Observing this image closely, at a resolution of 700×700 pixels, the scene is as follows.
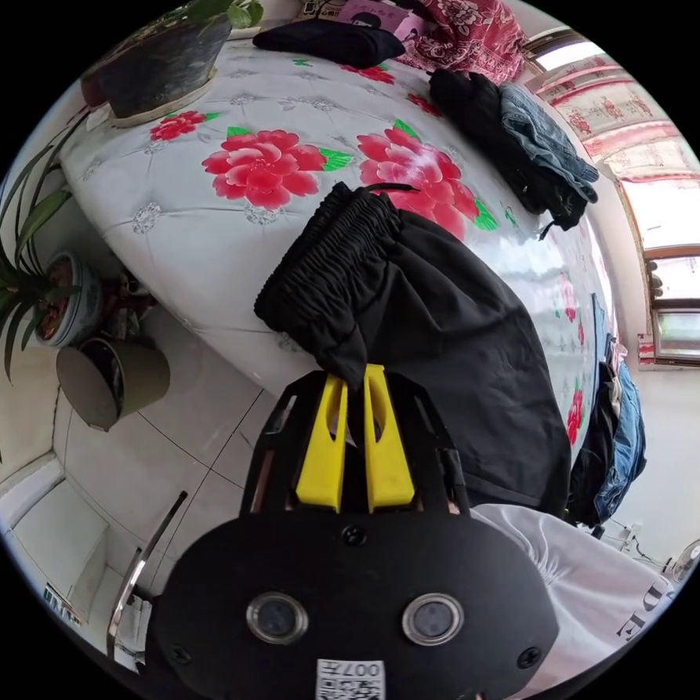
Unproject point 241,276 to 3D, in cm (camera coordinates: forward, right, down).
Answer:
(17.6, -9.6, -6.6)

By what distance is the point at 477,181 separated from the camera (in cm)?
30.2

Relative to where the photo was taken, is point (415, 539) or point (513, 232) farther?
point (513, 232)

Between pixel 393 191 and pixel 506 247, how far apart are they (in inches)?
9.56

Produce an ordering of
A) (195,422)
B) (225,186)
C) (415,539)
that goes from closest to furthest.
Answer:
(415,539), (225,186), (195,422)

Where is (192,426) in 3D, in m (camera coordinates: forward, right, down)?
(0.845, -0.747, 0.347)

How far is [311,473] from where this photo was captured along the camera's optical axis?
0.065 m

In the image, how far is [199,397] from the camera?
87.0 cm

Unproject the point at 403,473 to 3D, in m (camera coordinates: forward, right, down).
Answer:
(0.064, 0.017, 0.040)

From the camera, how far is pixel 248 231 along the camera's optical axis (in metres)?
0.178

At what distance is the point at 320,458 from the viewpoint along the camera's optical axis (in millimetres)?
71

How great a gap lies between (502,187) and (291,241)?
49.0cm

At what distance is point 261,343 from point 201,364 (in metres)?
0.927

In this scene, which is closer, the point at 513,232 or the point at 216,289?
the point at 216,289

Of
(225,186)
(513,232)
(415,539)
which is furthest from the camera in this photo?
(513,232)

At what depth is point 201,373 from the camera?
34.70 inches

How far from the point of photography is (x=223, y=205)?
0.168m

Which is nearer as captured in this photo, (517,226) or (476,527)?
(476,527)

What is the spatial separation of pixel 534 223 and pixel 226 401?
1.293m

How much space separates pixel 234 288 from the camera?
0.175 m

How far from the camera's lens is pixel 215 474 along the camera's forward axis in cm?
86.6

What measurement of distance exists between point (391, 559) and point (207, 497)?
1293mm

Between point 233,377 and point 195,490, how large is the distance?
2.094 ft
